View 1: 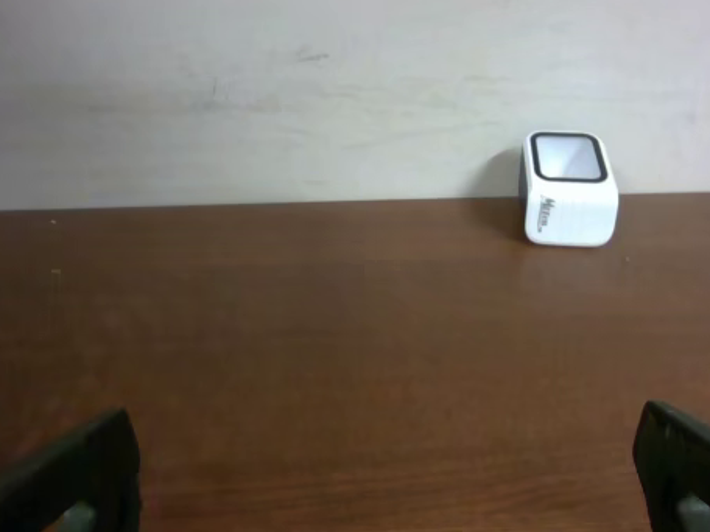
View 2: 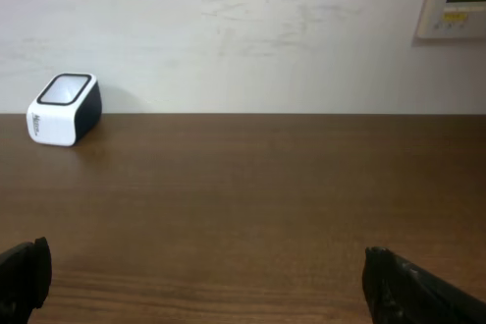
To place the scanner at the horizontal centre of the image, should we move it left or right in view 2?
Right.
